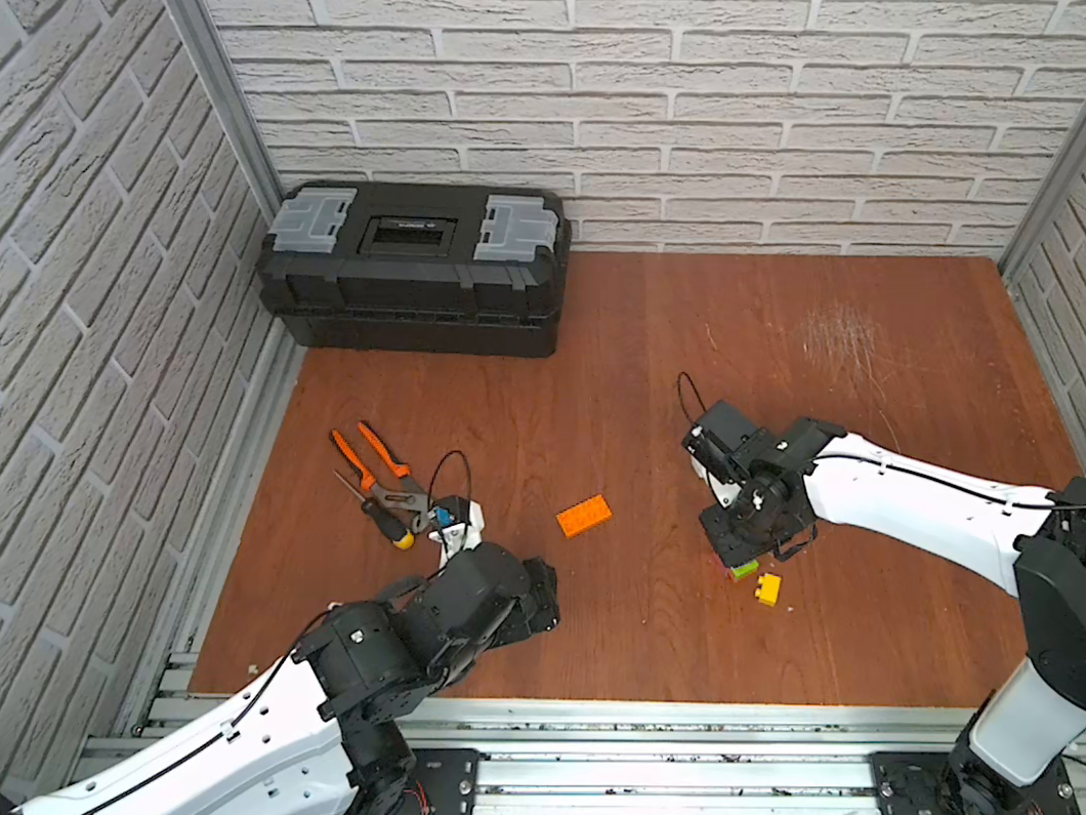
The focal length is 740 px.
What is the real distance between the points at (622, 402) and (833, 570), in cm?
35.9
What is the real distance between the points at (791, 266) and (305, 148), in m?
0.785
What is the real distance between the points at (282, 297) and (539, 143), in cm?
42.2
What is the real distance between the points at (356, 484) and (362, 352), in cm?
23.0
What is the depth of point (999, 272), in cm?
124.6
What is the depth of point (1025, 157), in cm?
110.6
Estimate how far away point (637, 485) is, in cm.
98.1
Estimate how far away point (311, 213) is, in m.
1.036
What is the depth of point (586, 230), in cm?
122.5
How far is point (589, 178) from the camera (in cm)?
114.4
